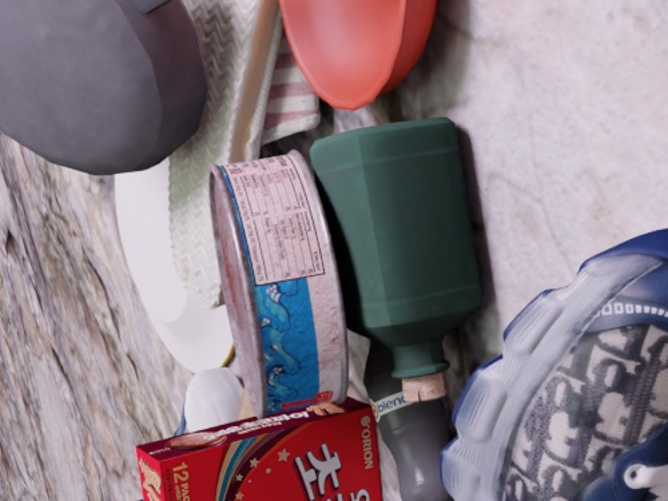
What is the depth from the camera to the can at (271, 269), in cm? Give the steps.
Edge pixels: (256, 159), (303, 409)
Physical span parallel to the image plane: about 12.9 cm
Apparent span = sqrt((303 - 256)^2 + (409 - 159)^2) = 254 px
Focal length: about 1230 px
Distance from the camera = focal length * physical span / apparent span = 1230 * 12.9 / 254 = 62.5 cm
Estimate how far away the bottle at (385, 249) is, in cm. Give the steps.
Edge pixels: (380, 124), (430, 375)
Physical span parallel to the image plane: about 12.3 cm
Apparent span = sqrt((430 - 380)^2 + (375 - 124)^2) = 256 px
Distance from the camera = focal length * physical span / apparent span = 1230 * 12.3 / 256 = 59.1 cm
